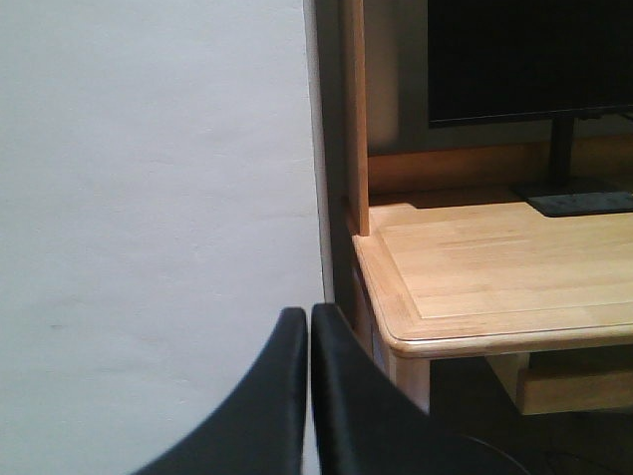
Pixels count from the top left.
Which object lies further away from the lens, the surface at (600, 362) or the surface at (140, 30)?
=> The surface at (140, 30).
Which object lies further away from the lens, the surface at (511, 354) or the surface at (358, 38)?
=> The surface at (358, 38).
Which object lies further away from the lens, the surface at (281, 333) or the surface at (194, 135)?
=> The surface at (194, 135).
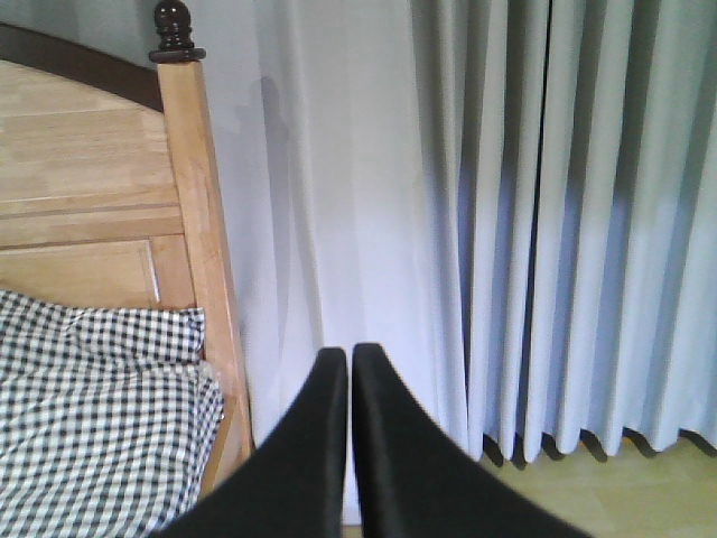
Which object lies further away from the lens, the surface at (575, 196) or the surface at (401, 94)?
=> The surface at (575, 196).
Which object lies further away from the lens, the surface at (447, 388) or the surface at (653, 101)?
=> The surface at (447, 388).
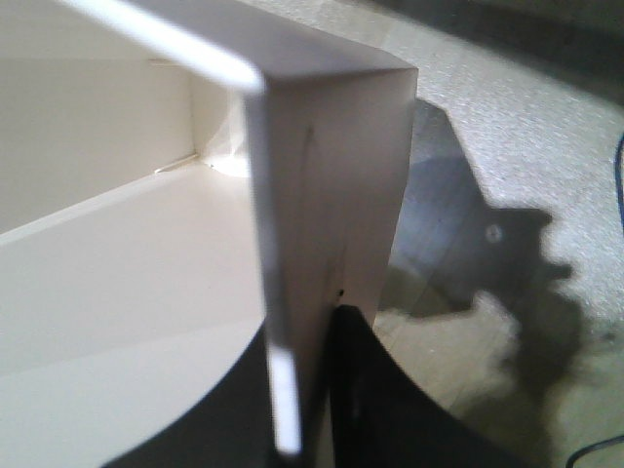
Which object lies further away from the lens, the surface at (582, 91) or the surface at (400, 435)?
=> The surface at (582, 91).
Which object lies further away from the lens, the surface at (20, 322) or the surface at (197, 191)?
=> The surface at (197, 191).
